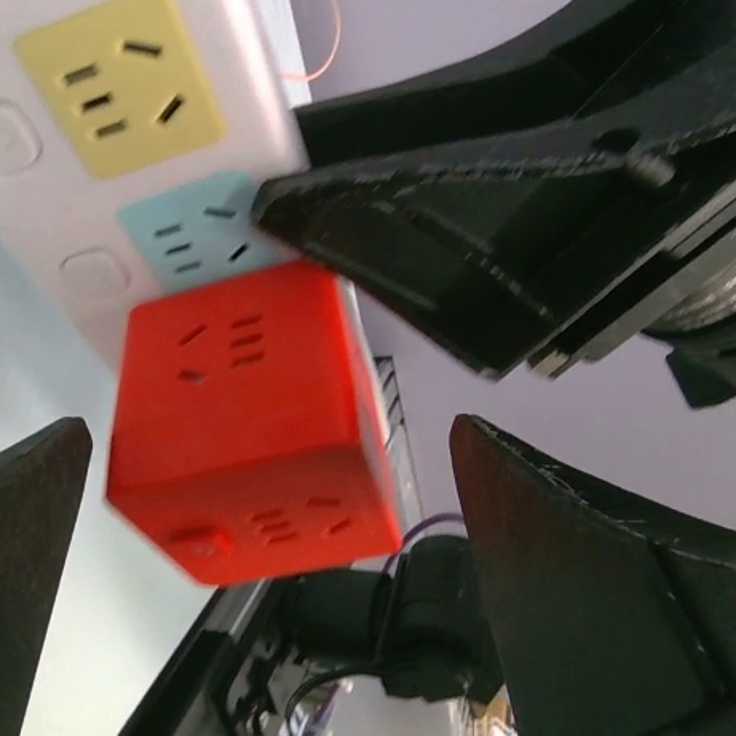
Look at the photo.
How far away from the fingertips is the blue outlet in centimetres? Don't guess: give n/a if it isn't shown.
Right now, the blue outlet is 5.7 cm from the gripper tips.

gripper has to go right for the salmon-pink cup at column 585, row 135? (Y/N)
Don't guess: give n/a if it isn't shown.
n/a

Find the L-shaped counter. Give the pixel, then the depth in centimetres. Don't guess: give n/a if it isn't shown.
n/a

